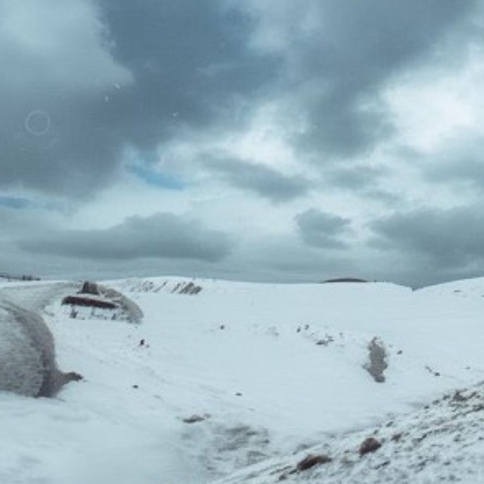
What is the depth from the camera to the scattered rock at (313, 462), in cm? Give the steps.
Edges: (296, 469), (329, 456)
Physical size parallel to the image plane: about 25.3 cm
Size in pixels = sqrt((329 - 296)^2 + (469 - 456)^2) = 35 px
Focal length: about 630 px
Depth = focal length * physical size / size in pixels = 630 * 25.3 / 35 = 455.4 cm
